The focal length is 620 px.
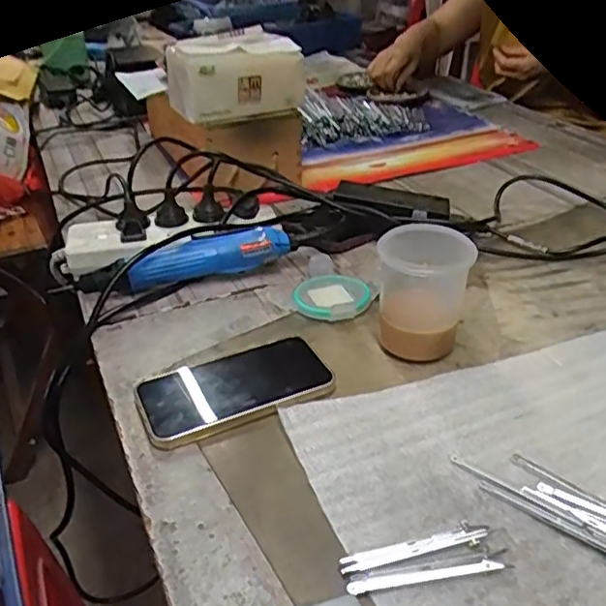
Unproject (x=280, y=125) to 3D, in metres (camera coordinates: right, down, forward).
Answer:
(-0.027, -0.209, 0.724)

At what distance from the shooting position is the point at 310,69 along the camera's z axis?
3.889 ft

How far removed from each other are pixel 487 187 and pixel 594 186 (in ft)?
0.425

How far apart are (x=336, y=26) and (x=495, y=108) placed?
1.586 ft

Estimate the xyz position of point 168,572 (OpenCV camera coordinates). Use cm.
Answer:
(-7.7, 15.6, 35.6)

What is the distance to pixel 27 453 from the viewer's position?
1.162 metres

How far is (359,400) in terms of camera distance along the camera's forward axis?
1.510 feet

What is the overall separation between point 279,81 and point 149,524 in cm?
51.3

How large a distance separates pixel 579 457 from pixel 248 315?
11.70 inches

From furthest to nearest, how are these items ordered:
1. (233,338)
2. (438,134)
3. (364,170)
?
(438,134)
(364,170)
(233,338)

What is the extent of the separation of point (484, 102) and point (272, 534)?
849mm

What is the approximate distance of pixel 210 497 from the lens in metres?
0.403

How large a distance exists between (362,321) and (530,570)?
0.843ft

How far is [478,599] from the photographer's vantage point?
340 mm

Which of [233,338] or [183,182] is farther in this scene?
[183,182]

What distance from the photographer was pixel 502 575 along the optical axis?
0.351 metres

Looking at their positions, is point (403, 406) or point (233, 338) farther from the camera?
point (233, 338)

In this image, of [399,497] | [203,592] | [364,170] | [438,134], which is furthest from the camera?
[438,134]

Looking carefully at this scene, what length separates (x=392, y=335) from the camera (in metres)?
0.511

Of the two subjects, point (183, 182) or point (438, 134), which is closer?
point (183, 182)

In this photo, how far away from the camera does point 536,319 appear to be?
55.0 centimetres

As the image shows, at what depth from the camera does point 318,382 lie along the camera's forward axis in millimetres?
474

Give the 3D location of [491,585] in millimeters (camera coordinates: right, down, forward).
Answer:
(106, 159, 347)
